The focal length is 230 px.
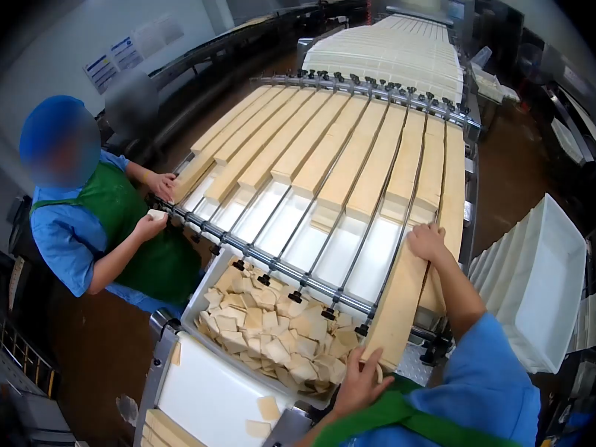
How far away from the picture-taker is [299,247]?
2.123 feet

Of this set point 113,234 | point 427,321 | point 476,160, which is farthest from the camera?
point 476,160

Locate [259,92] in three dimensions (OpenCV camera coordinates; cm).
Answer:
(-20.0, -70.9, 107.8)

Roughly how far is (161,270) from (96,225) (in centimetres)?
38.6

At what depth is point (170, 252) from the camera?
2.771 feet

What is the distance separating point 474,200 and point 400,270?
1.432ft

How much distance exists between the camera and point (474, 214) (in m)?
0.583

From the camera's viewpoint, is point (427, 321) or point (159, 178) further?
point (159, 178)

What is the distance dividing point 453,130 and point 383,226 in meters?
0.563

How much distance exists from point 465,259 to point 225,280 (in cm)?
86.5

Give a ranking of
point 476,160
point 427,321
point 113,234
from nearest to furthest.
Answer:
point 427,321, point 113,234, point 476,160

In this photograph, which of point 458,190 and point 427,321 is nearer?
point 427,321

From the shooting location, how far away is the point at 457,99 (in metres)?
0.955

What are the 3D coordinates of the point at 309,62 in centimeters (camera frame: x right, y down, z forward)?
(8.9, -117.9, 136.4)

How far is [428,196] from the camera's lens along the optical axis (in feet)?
1.967

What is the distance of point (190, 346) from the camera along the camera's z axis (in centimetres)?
57.8

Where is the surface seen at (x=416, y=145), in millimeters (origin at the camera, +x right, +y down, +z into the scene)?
(419, -280, 700)

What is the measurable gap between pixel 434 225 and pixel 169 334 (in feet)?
2.842

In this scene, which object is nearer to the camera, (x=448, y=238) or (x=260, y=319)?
(x=448, y=238)

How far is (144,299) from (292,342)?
2.146 feet

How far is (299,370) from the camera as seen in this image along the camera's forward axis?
2.130 ft

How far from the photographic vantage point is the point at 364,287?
1.836ft

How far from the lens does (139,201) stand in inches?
29.11
